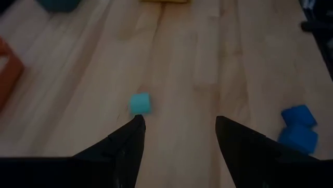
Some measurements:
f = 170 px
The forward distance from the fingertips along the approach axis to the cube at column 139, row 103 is 0.142 meters.
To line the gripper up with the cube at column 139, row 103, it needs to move 0.054 meters left.
